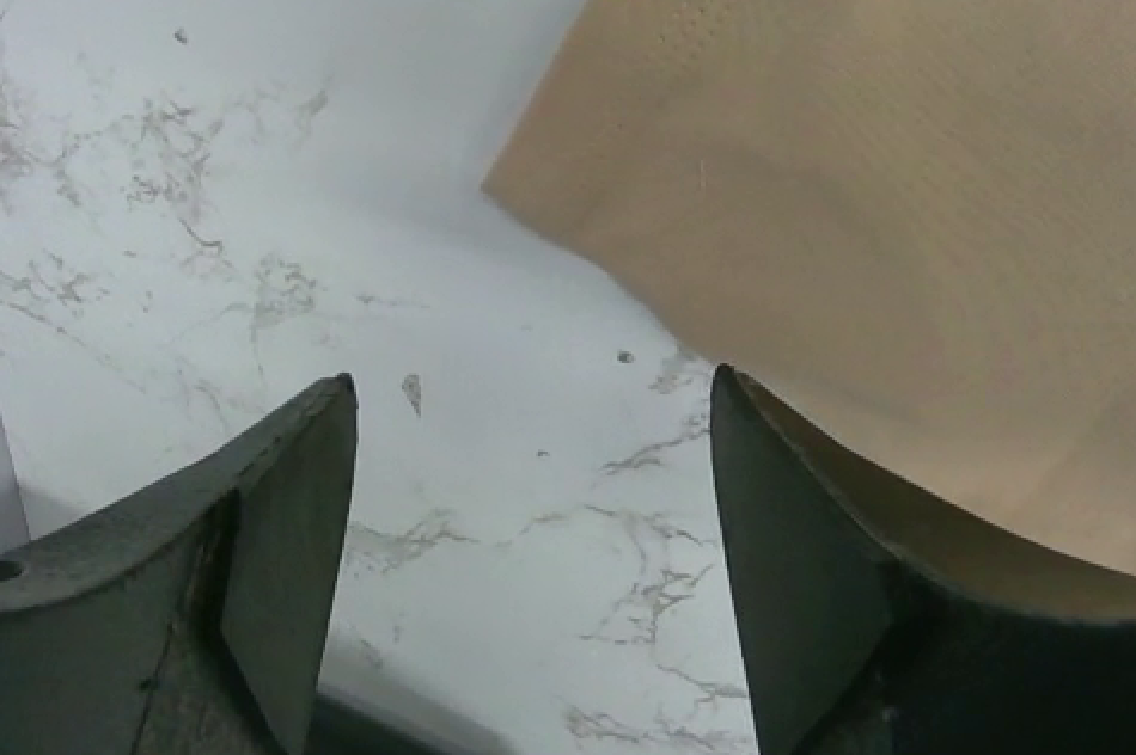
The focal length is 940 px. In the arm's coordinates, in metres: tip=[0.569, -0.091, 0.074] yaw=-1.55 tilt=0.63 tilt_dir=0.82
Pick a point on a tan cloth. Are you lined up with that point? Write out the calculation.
Tan cloth: at (912, 106)
Spot straight below the gripper: (659, 260)
Offset right in the picture ≈ 0.044 m
Offset up in the picture ≈ 0.038 m
Picture right, in the arm's axes = (cos(yaw), sin(yaw)) = (cos(-1.55), sin(-1.55)) = (0.021, -1.000)
Picture up, in the arm's axes = (-sin(yaw), cos(yaw)) = (1.000, 0.021)
Move = offset right × picture right + offset up × picture up = 0.044 × (0.021, -1.000) + 0.038 × (1.000, 0.021) = (0.039, -0.043) m
New position = tip + move = (0.569, -0.091) + (0.039, -0.043) = (0.608, -0.134) m
Length of the move = √(0.039² + (-0.043)²) = 0.058 m
Lined up (within 0.02 m)? 0.058 ≥ 0.02, so no
